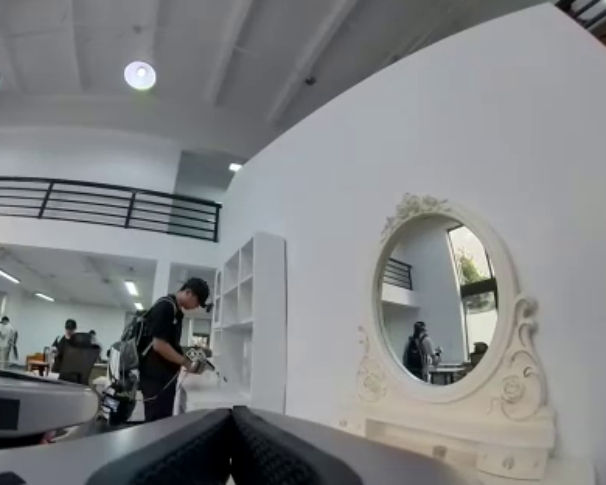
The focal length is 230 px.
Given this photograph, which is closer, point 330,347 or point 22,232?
point 330,347

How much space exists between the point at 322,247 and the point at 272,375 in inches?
32.55

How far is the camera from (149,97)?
148.63 inches

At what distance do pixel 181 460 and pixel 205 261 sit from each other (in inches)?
141.98

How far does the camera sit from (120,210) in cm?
304.8

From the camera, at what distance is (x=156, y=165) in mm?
3917

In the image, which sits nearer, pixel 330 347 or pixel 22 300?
pixel 330 347

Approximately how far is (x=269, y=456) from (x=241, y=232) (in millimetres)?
2764

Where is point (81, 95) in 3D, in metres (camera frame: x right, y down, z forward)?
(-3.948, -3.206, 3.066)

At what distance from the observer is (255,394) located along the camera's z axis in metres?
1.186

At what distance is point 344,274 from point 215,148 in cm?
447.9

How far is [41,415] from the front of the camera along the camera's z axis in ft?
0.170

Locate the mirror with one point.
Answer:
[443,305]

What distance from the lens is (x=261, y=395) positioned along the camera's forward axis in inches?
47.33

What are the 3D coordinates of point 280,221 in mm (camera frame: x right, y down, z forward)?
(-173, -168, 1890)

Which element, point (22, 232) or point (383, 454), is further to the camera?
point (22, 232)

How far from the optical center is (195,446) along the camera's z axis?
5.3 cm

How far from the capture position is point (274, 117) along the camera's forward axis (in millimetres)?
4895
